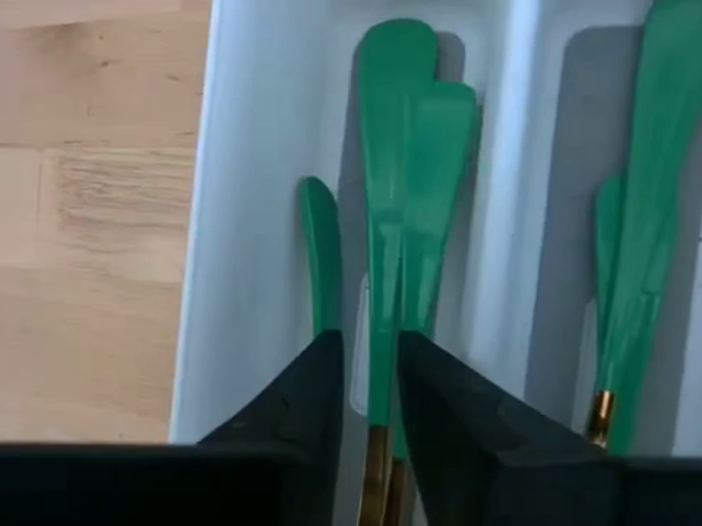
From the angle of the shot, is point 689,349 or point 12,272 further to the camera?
point 12,272

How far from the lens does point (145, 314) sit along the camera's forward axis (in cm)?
16.0

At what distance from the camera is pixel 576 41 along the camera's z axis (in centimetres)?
12.0

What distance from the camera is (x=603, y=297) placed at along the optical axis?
4.54 inches

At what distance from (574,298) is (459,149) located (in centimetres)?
4.6

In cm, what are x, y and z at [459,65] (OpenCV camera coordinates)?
(2.8, -5.2, 12.6)

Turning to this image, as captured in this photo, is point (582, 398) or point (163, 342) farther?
point (163, 342)

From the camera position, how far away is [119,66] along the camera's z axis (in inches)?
6.48

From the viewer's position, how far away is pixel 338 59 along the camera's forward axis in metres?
0.129

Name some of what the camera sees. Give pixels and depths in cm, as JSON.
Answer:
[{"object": "slim handle", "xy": [321, 250], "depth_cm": 12.3}]

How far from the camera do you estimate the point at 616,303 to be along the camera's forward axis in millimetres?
113

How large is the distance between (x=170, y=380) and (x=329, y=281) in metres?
0.073

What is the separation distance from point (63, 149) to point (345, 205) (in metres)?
0.116

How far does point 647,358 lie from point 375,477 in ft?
0.231

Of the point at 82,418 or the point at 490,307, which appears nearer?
the point at 490,307

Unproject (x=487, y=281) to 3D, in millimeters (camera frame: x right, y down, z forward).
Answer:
(31, 4, 110)

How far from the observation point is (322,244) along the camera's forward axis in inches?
4.88

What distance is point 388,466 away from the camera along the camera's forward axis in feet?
0.385
